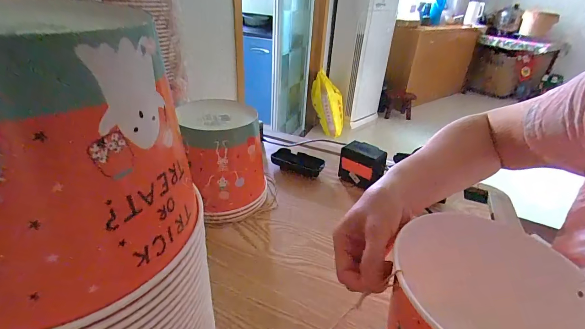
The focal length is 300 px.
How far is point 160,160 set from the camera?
0.171 m

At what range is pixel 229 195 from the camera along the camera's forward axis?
0.471 meters

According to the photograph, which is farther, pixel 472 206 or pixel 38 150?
pixel 472 206

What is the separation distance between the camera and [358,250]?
290 millimetres

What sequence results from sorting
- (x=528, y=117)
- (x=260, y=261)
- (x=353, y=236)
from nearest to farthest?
(x=353, y=236), (x=528, y=117), (x=260, y=261)

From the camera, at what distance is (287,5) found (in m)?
2.114

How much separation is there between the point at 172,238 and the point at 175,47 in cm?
59.5

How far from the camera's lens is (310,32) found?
2.581 meters

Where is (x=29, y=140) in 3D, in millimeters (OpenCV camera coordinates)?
(-100, -9, 118)

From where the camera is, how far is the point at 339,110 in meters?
2.704

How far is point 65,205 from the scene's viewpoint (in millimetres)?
133

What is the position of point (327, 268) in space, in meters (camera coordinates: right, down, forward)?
(0.049, 0.143, 0.418)

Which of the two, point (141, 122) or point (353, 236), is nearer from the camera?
point (141, 122)

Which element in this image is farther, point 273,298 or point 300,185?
point 300,185

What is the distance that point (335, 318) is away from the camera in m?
0.355

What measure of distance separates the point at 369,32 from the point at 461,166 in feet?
8.013

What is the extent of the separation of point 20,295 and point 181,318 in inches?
7.43

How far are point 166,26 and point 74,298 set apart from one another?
0.607m

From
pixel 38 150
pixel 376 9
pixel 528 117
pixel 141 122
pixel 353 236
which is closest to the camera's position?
pixel 38 150

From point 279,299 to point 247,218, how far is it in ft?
0.495

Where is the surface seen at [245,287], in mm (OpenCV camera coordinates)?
(-59, 157, 389)

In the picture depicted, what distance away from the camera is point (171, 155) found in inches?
7.14

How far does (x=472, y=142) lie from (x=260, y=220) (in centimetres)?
32.8
